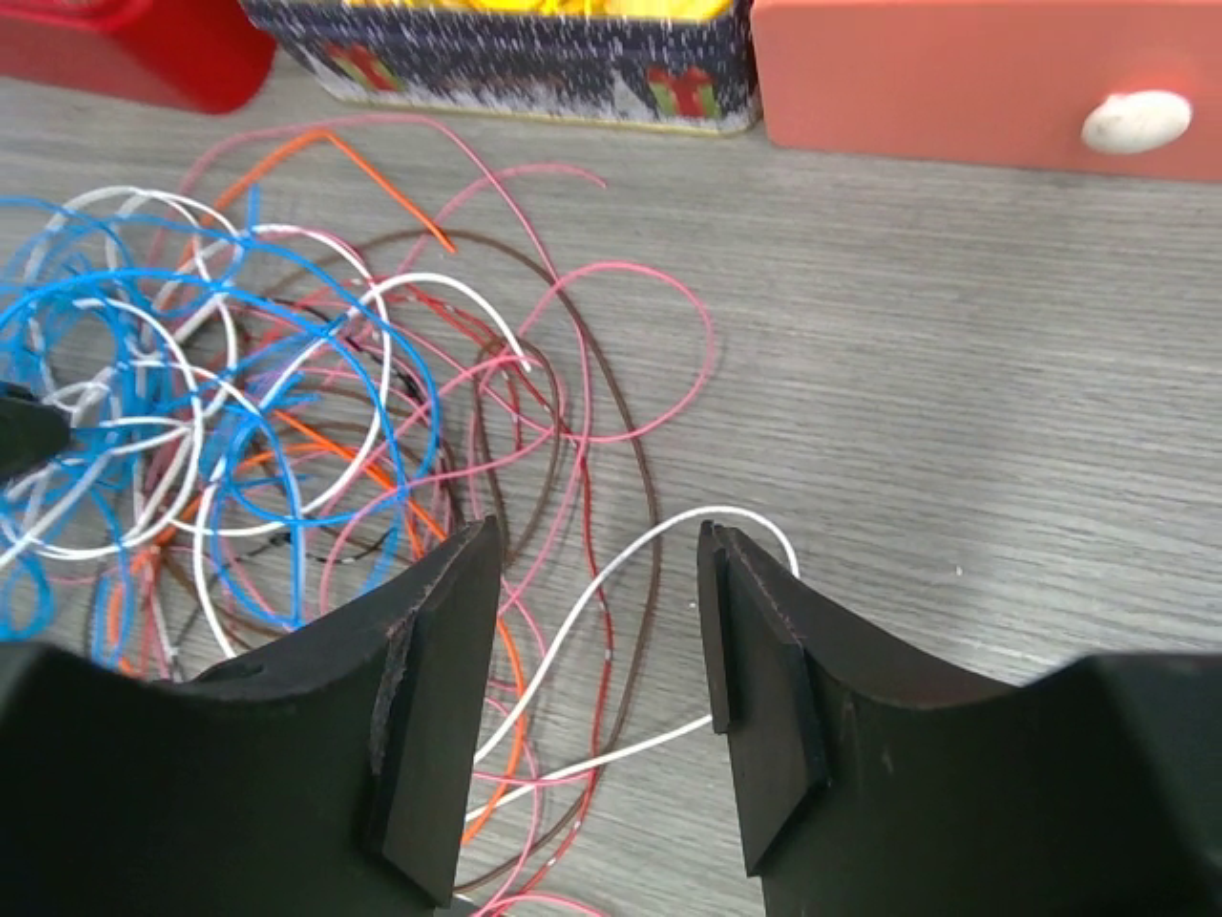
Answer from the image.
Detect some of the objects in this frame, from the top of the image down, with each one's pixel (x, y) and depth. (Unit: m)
1. red plastic container: [203, 56]; 0.265 m
2. salmon drawer box: [694, 75]; 0.209 m
3. salmon drawer box: [1106, 86]; 0.174 m
4. blue string: [71, 272]; 0.297 m
5. orange string: [317, 444]; 0.260 m

